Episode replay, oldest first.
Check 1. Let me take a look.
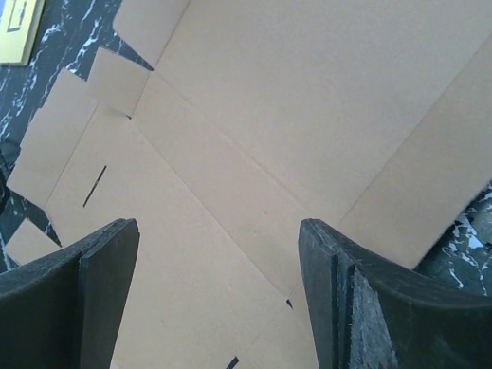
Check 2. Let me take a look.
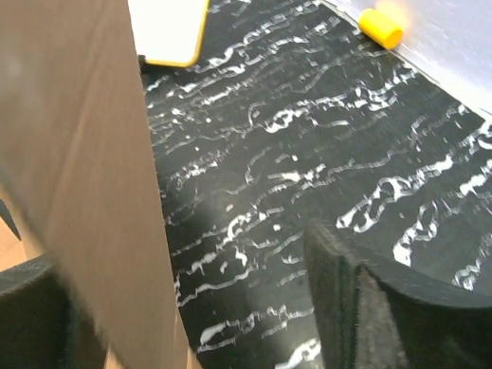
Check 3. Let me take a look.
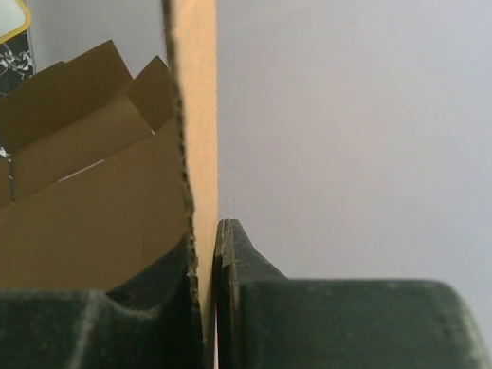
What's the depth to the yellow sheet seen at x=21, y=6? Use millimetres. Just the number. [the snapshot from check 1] 625
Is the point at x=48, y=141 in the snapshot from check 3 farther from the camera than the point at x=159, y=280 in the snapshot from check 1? yes
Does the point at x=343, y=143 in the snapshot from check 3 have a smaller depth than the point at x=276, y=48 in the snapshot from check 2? yes
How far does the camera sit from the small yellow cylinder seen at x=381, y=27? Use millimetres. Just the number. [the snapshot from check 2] 494
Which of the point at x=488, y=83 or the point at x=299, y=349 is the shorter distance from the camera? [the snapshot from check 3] point at x=299, y=349
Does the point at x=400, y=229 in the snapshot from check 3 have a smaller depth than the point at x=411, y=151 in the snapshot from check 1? no
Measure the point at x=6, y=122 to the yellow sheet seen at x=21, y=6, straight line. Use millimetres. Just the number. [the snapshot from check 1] 203
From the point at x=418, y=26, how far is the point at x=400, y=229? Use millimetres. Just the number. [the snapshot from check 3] 248
